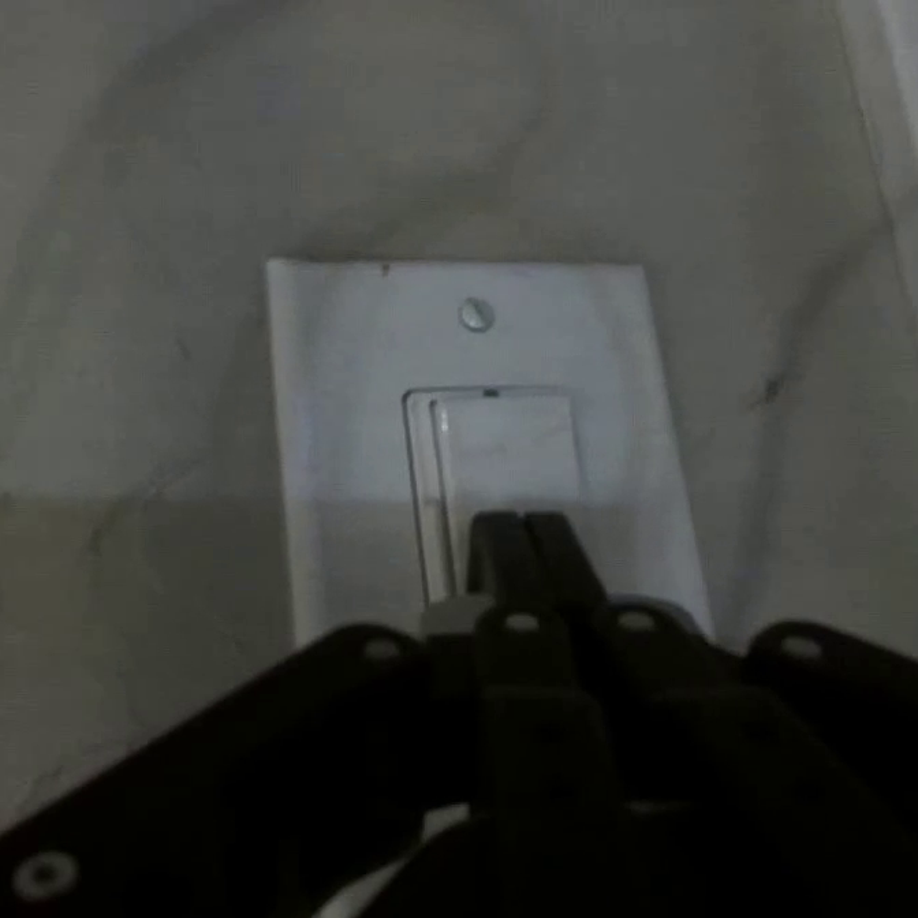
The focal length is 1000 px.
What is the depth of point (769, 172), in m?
0.223
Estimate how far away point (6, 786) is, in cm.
15.9
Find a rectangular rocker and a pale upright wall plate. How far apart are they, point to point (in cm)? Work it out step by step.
Rectangular rocker: at (514, 446), depth ≈ 19.0 cm
Pale upright wall plate: at (346, 411), depth ≈ 18.6 cm
Gap across the image ≈ 3.2 cm
Depth gap = 19.0 − 18.6 = 0.4 cm
Total distance = √(gap across the image² + depth gap²) = √(3.2² + 0.4²) = 3.2 cm
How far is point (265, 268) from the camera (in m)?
0.192
